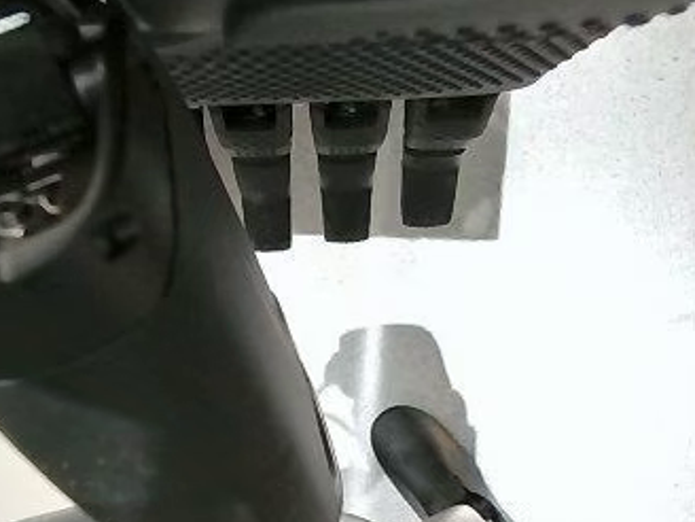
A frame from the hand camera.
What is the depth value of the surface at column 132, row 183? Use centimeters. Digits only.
5.2

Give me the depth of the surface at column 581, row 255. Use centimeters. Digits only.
61.5

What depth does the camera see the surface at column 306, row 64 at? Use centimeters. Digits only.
9.8

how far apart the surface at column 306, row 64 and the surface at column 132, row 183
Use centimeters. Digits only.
5.3

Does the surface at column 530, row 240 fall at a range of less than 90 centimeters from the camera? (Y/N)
Y

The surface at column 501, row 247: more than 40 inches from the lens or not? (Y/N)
N

